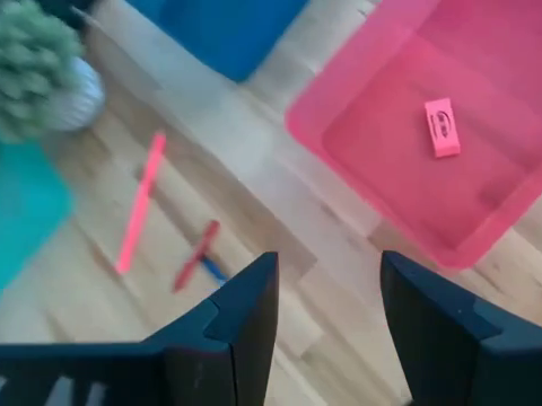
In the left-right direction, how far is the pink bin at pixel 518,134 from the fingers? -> 17.7 cm right
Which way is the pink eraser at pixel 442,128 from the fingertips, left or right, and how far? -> 11.5 cm right
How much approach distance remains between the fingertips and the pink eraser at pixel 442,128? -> around 23.1 cm
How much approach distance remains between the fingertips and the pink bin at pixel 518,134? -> around 21.7 cm
